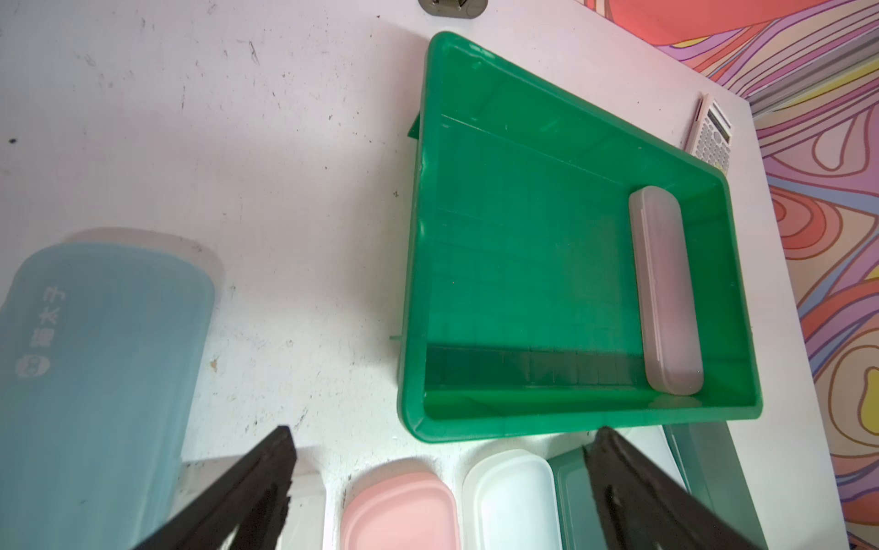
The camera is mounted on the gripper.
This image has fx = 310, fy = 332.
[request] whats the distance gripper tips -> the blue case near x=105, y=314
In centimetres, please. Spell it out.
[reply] Seventeen centimetres
